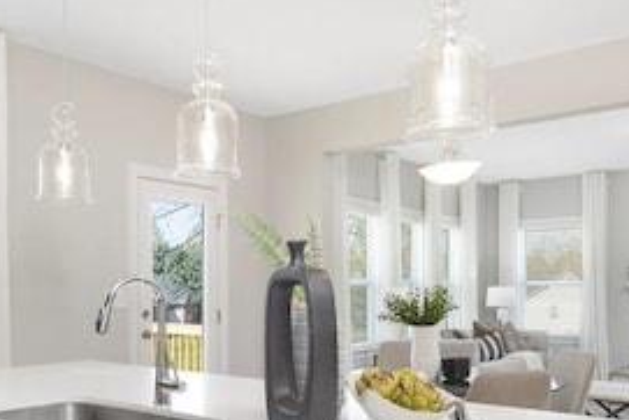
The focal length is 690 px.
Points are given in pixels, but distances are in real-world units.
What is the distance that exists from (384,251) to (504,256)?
3.02 m

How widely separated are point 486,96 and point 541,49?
2.71 m

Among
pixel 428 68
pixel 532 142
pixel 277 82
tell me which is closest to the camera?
pixel 428 68

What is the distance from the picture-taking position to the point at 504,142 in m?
7.42

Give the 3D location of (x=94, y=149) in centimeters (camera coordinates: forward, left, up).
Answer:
(472, 152, 40)

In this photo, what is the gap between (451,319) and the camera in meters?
9.06

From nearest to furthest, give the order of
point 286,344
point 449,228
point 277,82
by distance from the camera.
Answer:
point 286,344 → point 277,82 → point 449,228

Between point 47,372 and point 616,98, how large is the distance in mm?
3621

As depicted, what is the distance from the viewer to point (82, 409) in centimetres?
228

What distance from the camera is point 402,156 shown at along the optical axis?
26.4ft

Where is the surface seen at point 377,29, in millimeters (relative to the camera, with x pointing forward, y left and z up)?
(4247, -350, 1031)

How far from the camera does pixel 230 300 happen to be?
5.61 metres

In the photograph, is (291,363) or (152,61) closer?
(291,363)

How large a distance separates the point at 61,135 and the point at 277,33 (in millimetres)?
1626

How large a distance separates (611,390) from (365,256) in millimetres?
2729

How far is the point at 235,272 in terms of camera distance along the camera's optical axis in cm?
568

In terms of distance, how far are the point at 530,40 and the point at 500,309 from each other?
5891 mm

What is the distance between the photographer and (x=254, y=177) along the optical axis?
6.04 m

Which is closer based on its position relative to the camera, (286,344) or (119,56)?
(286,344)

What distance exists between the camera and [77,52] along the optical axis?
4503 millimetres

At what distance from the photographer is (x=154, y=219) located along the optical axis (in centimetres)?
510

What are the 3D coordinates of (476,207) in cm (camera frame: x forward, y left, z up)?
(959, -216, -2)

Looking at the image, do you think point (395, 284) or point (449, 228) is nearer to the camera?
point (395, 284)
